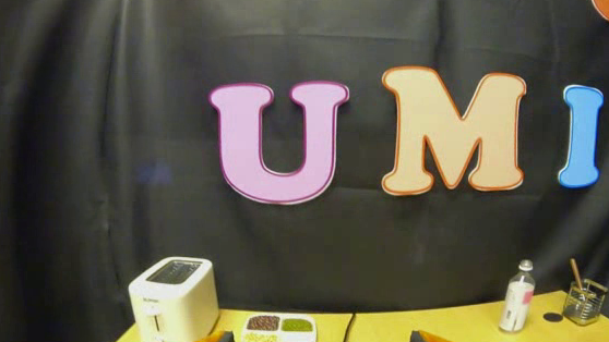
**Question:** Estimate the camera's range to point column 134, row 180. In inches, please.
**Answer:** Around 30.3 in

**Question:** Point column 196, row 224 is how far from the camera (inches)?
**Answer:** Around 30.7 in

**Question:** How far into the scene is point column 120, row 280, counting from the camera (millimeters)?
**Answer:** Around 767 mm

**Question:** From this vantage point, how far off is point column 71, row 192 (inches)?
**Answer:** Around 28.4 in

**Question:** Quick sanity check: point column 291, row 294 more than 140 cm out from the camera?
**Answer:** Nope

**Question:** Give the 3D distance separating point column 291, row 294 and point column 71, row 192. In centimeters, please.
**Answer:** Around 61.0 cm

